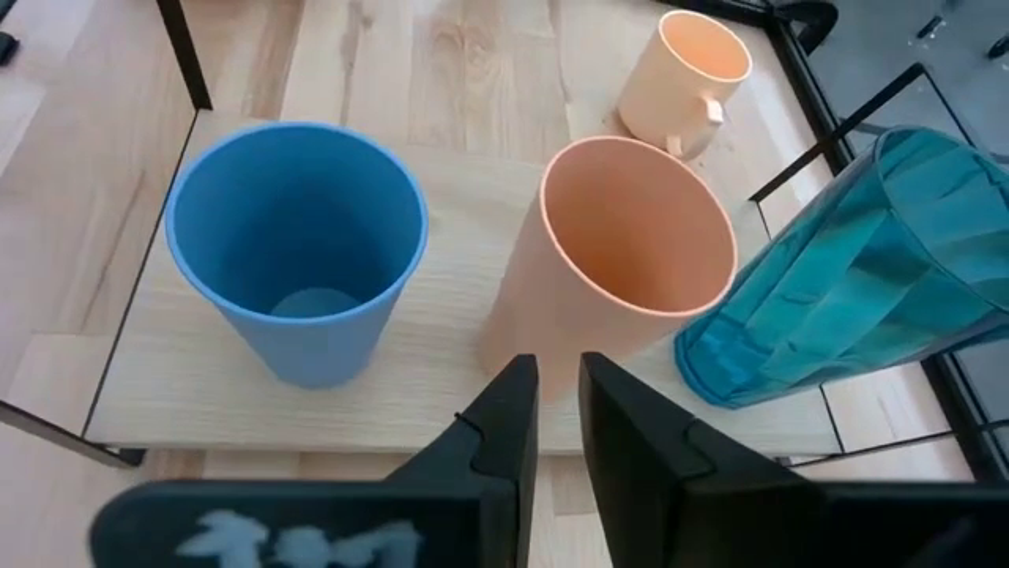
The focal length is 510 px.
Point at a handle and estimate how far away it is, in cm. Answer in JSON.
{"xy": [716, 117], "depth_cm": 38.8}
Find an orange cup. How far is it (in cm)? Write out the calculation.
Pixel: (621, 262)
Edge pixels: (567, 390), (669, 155)
Apparent size = √((669 - 567)² + (390 - 155)²) = 256 px
Physical size ≈ 11.3 cm
Depth = focal length · physical size / apparent size = 510 · 11.3 / 256 = 22.5 cm
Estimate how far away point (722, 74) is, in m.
0.431
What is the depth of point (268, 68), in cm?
38.9
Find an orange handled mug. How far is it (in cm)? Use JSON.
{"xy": [691, 70], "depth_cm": 39.2}
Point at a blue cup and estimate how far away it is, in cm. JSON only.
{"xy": [295, 223], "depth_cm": 22.2}
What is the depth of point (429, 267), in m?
0.292
